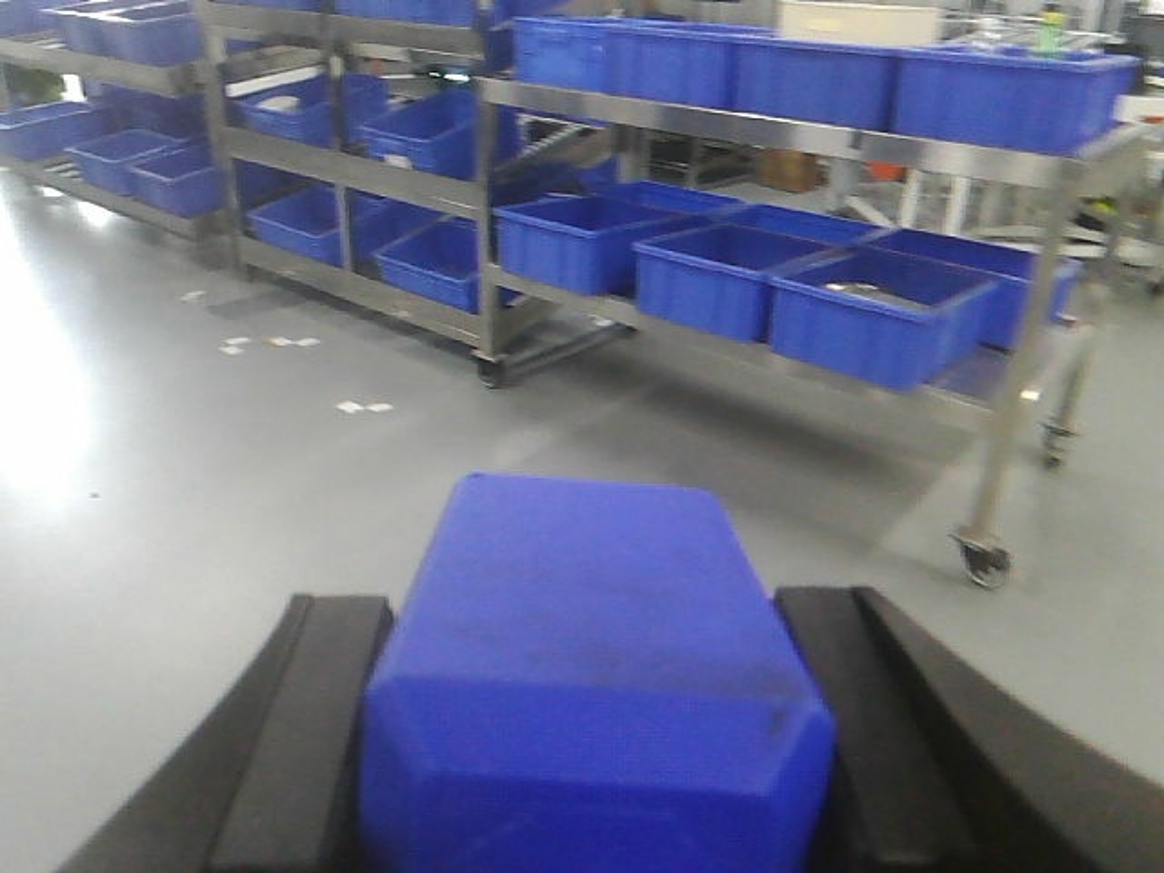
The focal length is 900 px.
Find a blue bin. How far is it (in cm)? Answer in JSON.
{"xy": [895, 341], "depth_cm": 174.8}
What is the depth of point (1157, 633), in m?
1.714
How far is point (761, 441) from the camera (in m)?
2.377
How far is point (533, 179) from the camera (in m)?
2.603
